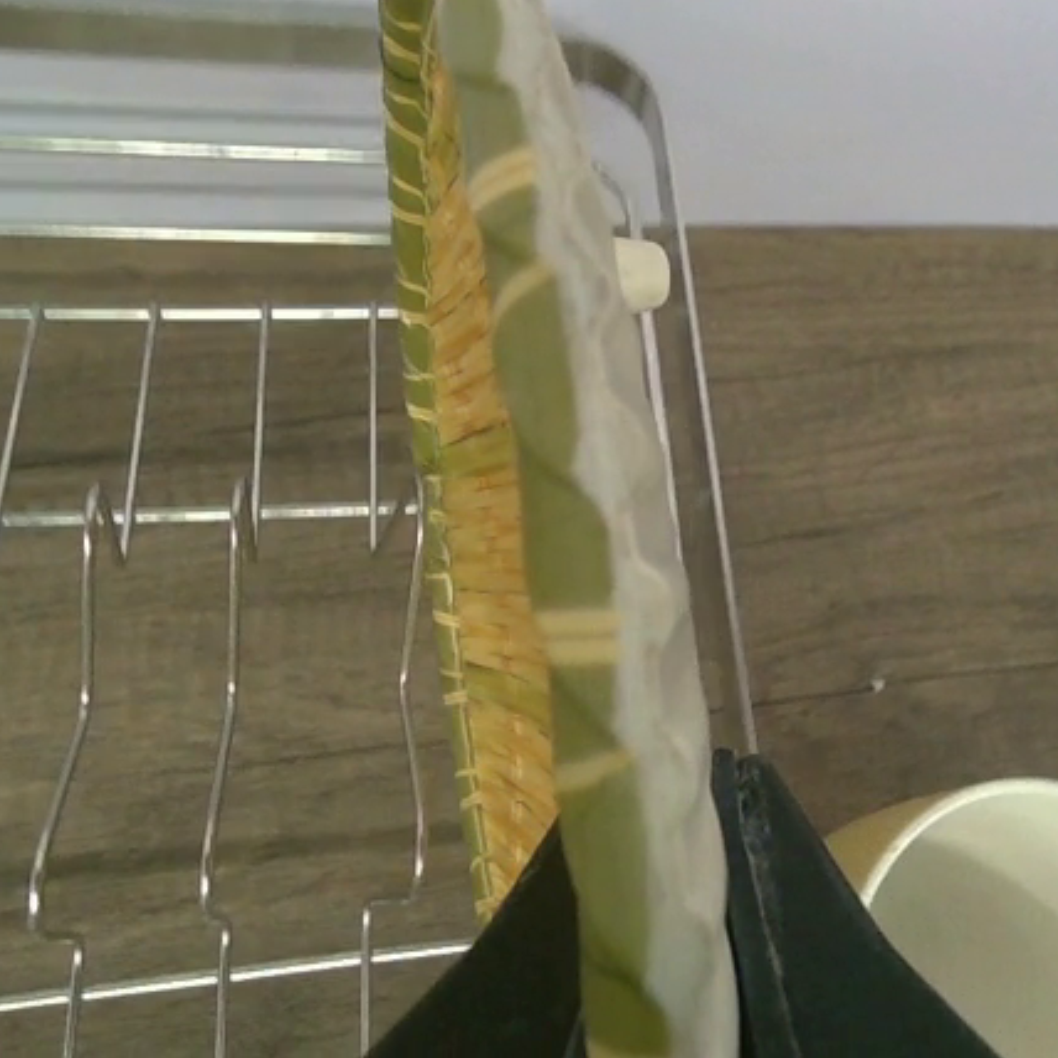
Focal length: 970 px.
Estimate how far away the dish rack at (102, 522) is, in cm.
26.8
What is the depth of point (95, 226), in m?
0.295
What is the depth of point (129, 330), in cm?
29.1
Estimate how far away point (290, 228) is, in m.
0.308
